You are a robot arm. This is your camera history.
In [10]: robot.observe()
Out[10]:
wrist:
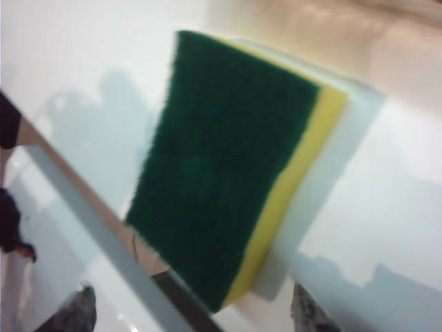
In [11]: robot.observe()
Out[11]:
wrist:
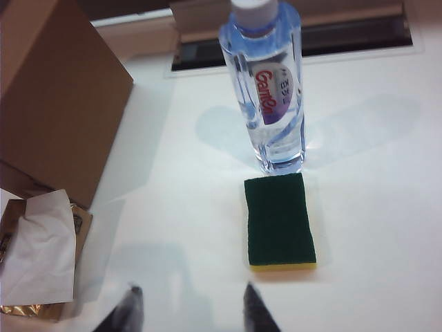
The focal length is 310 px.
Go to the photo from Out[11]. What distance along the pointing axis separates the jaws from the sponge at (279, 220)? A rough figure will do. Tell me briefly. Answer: I'd say 8 inches.
